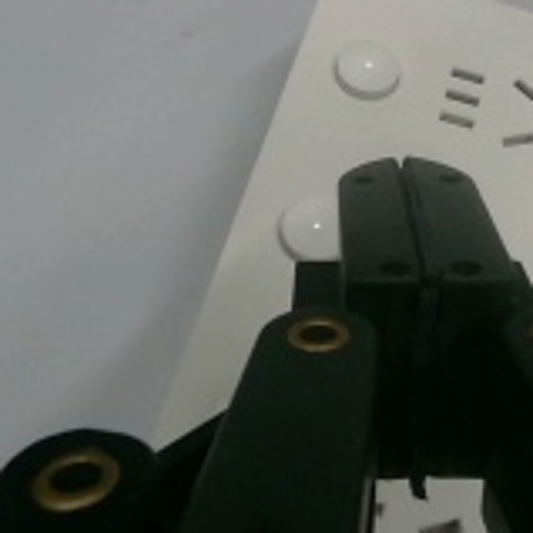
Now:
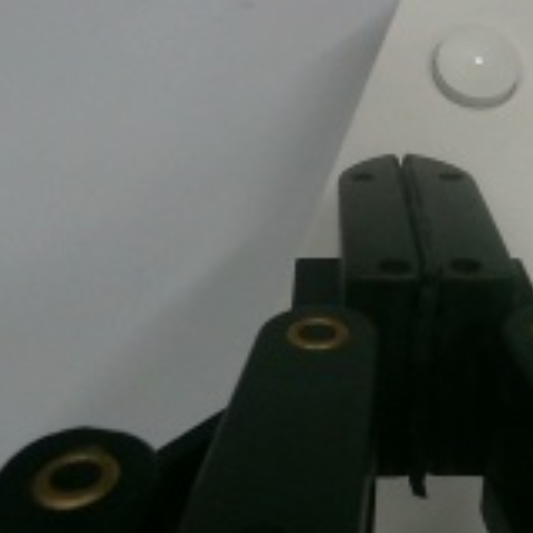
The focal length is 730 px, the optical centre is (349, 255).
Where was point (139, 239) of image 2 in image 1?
[105, 218]
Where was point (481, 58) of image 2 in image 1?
[370, 63]
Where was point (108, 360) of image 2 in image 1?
[85, 313]
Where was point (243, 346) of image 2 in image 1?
[195, 297]
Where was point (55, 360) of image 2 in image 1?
[40, 315]
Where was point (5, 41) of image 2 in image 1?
out of view
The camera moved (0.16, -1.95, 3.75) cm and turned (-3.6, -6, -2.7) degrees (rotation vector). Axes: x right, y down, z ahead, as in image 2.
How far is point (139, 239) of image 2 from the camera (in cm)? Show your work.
Match in image 1: (105, 218)
Lens distortion: small
With the camera's turn undone = (105, 218) rotated by (3.6, 6, 2.7) degrees = (189, 164)
Shift in y = 164 - 239 = -75 px
Pixels from centre = 164 - 255 = -91 px
Depth = (focal length * move down - pixels from centre * move ahead) / shift = (730 * (-1.95) - (-91) * 3.75) / (-75) = (-1423.5 - (-341.25)) / (-75) = -1082.25 / (-75) = 14.4 cm
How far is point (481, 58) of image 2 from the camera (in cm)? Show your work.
Match in image 1: (370, 63)
Lens distortion: small
With the camera's turn undone = (370, 63) rotated by (3.6, 6, 2.7) degrees = (459, 14)
Shift in y = 14 - 58 = -44 px
Pixels from centre = 14 - 255 = -241 px
Depth = (focal length * move down - pixels from centre * move ahead) / shift = (730 * (-1.95) - (-241) * 3.75) / (-44) = (-1423.5 - (-903.75)) / (-44) = -519.75 / (-44) = 11.8 cm
